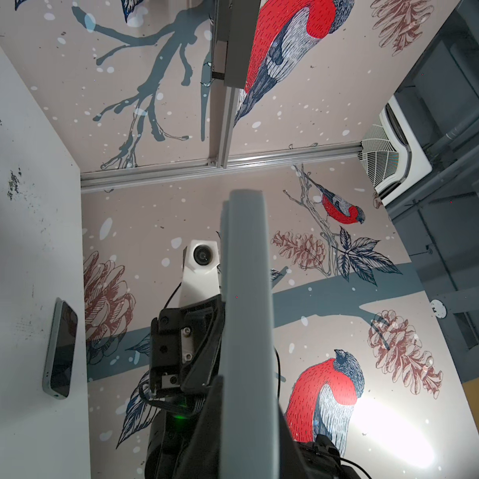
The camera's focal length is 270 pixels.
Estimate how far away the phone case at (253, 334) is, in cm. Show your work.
Real span: about 1.2 cm
Edges: (222, 334), (273, 334)
Span in pixels = 273 - 222 = 51 px
Distance = focal length * real span / span in pixels = 270 * 1.2 / 51 = 6.4 cm
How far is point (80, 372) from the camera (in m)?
0.558
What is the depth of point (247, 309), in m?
0.066
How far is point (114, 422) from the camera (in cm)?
62.0
